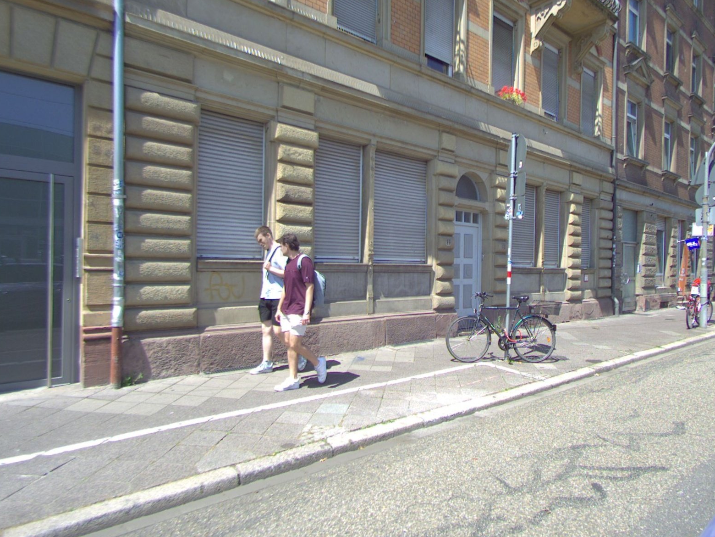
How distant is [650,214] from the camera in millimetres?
15064

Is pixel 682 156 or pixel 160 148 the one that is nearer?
pixel 160 148

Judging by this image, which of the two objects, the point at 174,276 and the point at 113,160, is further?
the point at 174,276

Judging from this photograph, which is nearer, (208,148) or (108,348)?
(108,348)

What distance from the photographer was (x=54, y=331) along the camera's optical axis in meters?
5.38

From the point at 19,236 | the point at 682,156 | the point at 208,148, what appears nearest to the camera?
the point at 19,236

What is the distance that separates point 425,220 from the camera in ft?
29.1

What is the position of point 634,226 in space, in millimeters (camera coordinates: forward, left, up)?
(14805, -9358, 1383)

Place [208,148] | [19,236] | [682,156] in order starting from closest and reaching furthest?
[19,236], [208,148], [682,156]

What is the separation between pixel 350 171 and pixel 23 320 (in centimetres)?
488

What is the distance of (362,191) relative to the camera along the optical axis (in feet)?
26.0

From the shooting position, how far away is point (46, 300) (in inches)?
209

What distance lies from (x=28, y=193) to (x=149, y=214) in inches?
47.4

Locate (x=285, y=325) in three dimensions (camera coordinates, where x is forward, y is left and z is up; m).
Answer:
(5.45, 0.84, -0.65)

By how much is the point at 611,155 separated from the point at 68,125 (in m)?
13.7

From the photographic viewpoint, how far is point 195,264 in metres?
6.09

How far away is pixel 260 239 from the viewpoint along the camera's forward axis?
601cm

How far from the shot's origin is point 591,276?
12782 millimetres

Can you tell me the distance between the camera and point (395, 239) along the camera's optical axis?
8436 millimetres

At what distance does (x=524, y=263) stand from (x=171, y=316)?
8.32 m

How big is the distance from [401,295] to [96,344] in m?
4.79

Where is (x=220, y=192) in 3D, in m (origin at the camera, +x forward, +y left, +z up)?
(6.49, 1.91, 1.01)

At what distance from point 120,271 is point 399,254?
15.5 feet
